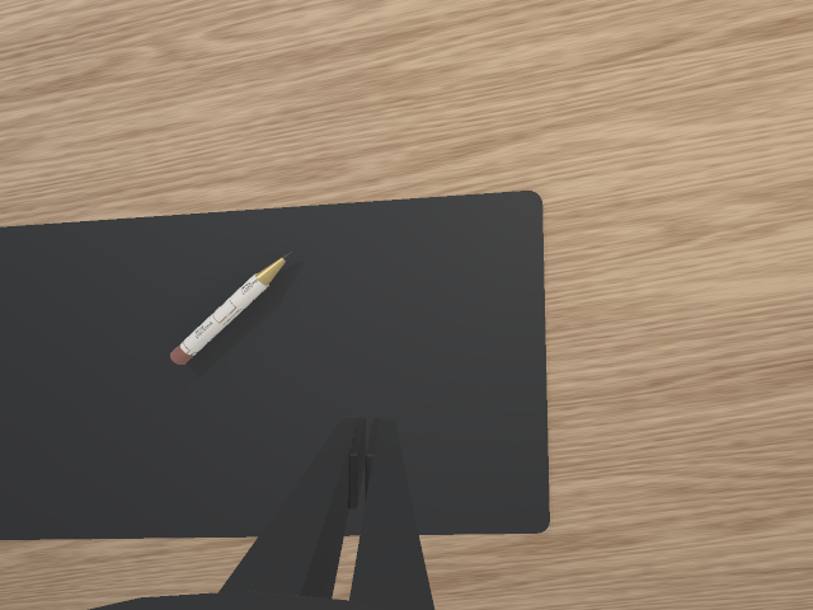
(1) What lateral and vertical jog brings the TCP onto the line toward the marker? Report lengths in inches.
Solution: left by 5.1 in, up by 0.7 in
(2) how far r the fingers from the spot at pixel (313, 41)
Report lengths in inches.
Solution: approximately 12.0 in
(3) Distance the end effector must still advance to draw even with the marker? Report lengths in inches.
Solution: approximately 7.0 in
